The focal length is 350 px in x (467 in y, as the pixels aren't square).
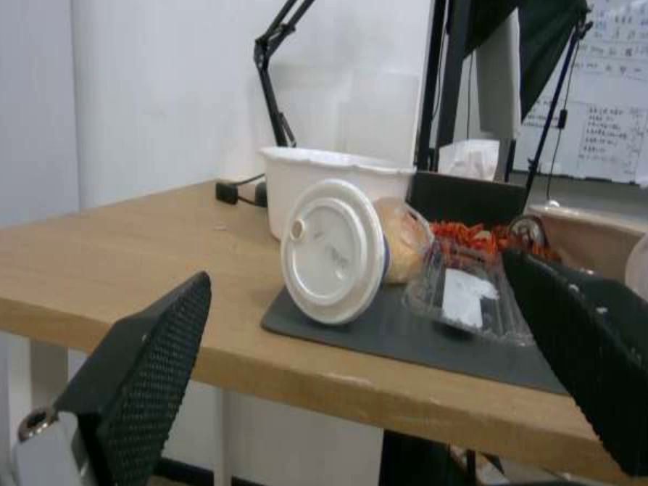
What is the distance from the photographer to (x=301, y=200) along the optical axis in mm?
280

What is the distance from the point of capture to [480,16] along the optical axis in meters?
0.998

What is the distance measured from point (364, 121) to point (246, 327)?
23.22 inches

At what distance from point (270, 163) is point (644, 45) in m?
2.842

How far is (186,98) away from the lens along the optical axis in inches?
34.46

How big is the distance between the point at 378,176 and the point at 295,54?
0.506m

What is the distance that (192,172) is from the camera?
0.905 m

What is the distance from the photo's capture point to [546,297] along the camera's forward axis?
0.094 metres

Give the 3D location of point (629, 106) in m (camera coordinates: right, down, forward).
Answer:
(1.965, -0.657, 2.240)

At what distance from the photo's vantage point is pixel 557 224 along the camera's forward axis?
443 millimetres

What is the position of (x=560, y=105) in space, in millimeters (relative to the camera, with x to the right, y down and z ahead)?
(1549, -675, 2283)

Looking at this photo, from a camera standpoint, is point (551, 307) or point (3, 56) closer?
point (551, 307)

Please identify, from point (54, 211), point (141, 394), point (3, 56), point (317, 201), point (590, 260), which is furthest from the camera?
point (54, 211)

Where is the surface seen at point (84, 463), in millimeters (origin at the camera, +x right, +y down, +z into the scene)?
(-43, 29, 62)

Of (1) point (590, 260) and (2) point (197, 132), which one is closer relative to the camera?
(1) point (590, 260)

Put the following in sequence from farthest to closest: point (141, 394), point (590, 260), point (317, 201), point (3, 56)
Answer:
point (3, 56) → point (590, 260) → point (317, 201) → point (141, 394)

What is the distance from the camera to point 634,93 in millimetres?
2223

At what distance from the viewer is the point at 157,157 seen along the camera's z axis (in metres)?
0.913

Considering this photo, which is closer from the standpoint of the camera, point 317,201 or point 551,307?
point 551,307

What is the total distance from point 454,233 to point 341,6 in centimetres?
49.5

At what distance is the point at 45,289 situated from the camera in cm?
27.9

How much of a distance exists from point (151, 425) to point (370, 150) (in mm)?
745

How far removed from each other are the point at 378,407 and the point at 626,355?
0.165m
